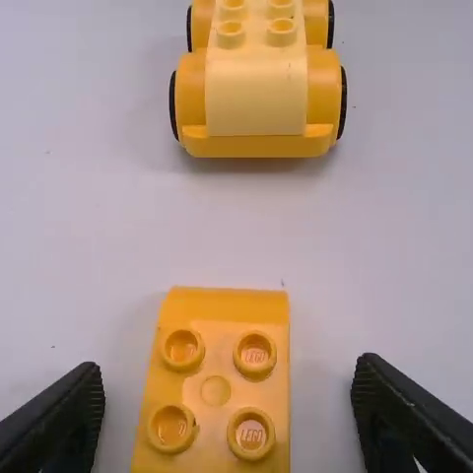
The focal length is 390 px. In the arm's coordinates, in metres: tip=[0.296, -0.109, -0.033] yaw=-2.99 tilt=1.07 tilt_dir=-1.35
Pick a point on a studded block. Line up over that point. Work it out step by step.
Studded block: at (220, 379)
Spot straight below the gripper: (228, 379)
Gap right in the picture ≈ 0.001 m
Gap up in the picture ≈ -0.003 m
Picture right, in the arm's axes = (cos(yaw), sin(yaw)) = (cos(-2.99), sin(-2.99)) = (-0.989, -0.151)
Picture up, in the arm's axes = (-sin(yaw), cos(yaw)) = (0.151, -0.989)
Move = gap right × picture right + gap up × picture up = 0.001 × (-0.989, -0.151) + (-0.003) × (0.151, -0.989) = (-0.001, 0.003) m
Target = tip + move = (0.296, -0.109) + (-0.001, 0.003) = (0.295, -0.106) m
Distance to move = √((-0.001)² + 0.003²) = 0.003 m
Lined up before moving (within 0.02 m)? 0.003 < 0.02, so yes
